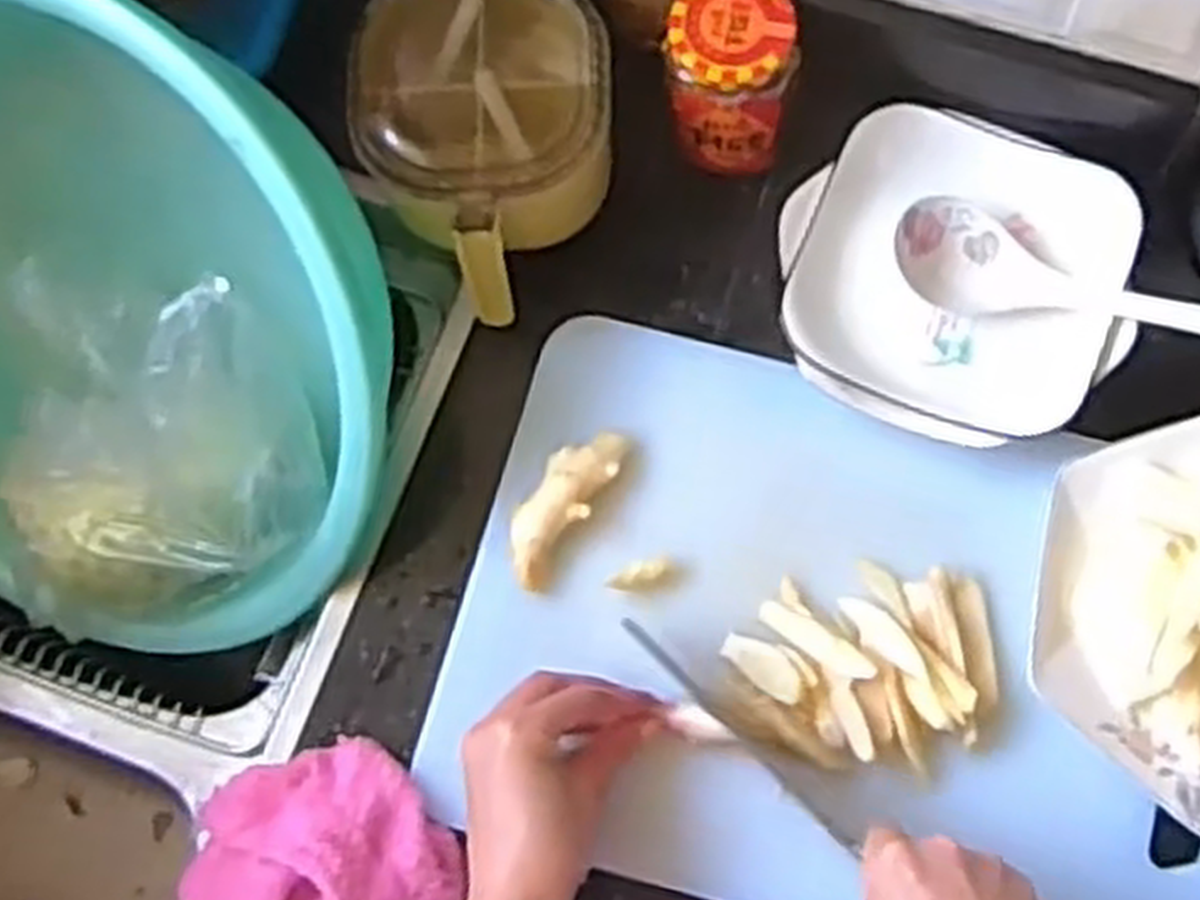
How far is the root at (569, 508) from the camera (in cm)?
71.9
